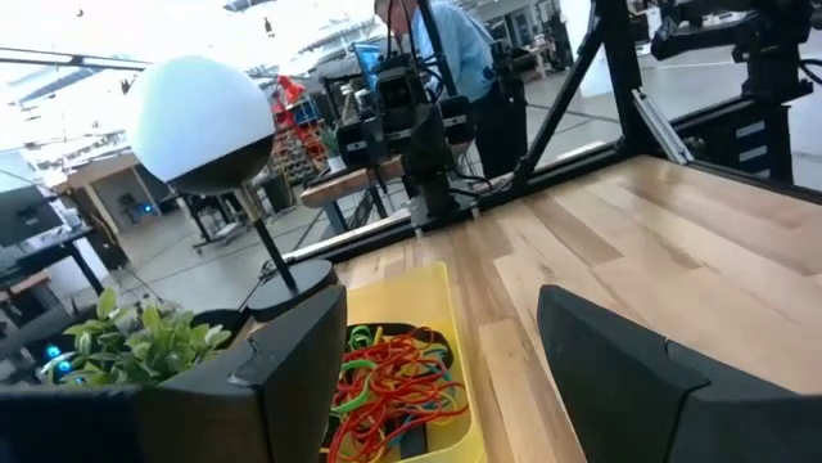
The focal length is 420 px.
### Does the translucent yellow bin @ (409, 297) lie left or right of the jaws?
left

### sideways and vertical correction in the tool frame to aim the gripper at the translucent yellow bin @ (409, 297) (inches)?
0.7 inches left and 6.5 inches down

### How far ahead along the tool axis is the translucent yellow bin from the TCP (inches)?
12.2 inches

